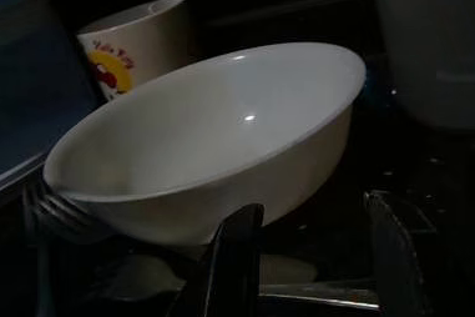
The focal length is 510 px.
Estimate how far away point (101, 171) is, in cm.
26.0
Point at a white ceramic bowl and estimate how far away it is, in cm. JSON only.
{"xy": [239, 129], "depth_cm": 30.7}
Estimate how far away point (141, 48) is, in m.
0.350
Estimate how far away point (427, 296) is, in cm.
7.2
